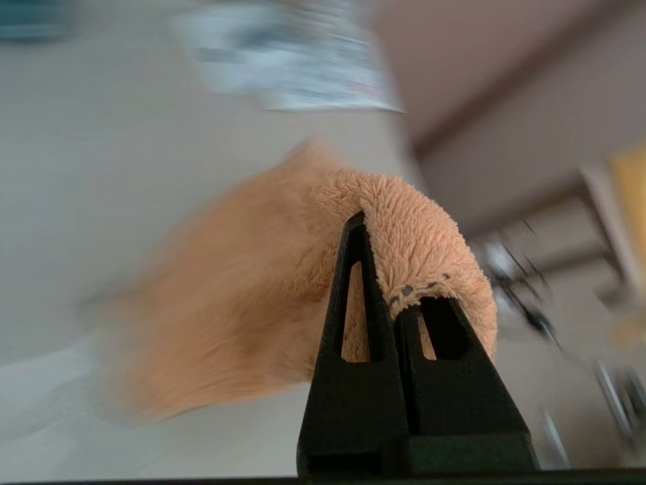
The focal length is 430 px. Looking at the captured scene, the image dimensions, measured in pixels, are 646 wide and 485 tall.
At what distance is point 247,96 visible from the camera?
1.080 ft

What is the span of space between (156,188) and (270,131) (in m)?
0.094

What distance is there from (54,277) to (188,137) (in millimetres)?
121

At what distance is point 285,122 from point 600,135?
39.2 cm

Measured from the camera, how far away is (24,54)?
0.907 feet

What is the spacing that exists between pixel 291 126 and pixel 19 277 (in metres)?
0.202

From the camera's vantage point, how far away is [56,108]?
27.7cm

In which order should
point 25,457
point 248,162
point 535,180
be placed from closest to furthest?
point 25,457 → point 248,162 → point 535,180

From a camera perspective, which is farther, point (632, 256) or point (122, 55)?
point (632, 256)

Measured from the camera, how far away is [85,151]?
0.277 m

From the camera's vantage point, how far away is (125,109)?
0.293 m

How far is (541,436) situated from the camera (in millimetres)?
1333

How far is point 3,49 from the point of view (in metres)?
0.272

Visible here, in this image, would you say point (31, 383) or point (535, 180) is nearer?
point (31, 383)

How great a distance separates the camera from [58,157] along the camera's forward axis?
10.63 inches

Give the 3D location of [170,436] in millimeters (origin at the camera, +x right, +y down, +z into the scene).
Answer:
(-89, 113, 257)

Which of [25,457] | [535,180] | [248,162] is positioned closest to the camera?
[25,457]

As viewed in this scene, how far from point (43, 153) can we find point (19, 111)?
28 millimetres

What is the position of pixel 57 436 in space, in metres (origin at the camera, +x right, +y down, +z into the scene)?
(-0.139, 0.102, 0.234)

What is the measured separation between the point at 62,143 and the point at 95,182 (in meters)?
0.030

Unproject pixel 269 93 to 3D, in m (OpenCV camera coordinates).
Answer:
(-0.041, -0.115, 0.338)

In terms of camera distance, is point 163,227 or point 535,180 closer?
point 163,227

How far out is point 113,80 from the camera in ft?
0.968
